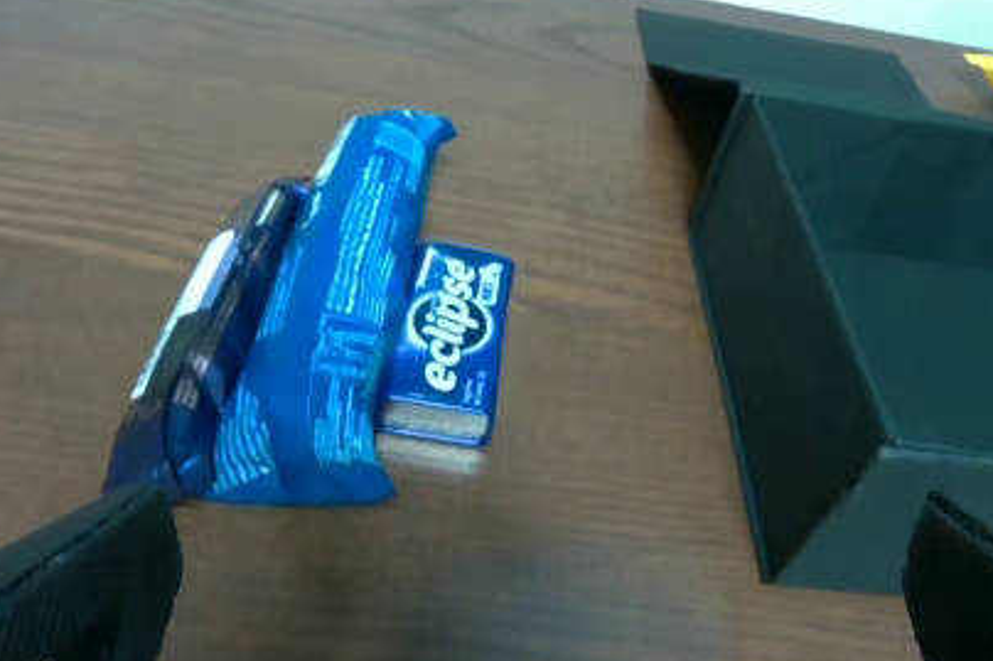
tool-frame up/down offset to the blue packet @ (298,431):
Down: 0.079 m.
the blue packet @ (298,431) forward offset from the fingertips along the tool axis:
0.115 m.
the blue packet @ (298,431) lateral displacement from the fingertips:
Left: 0.069 m.
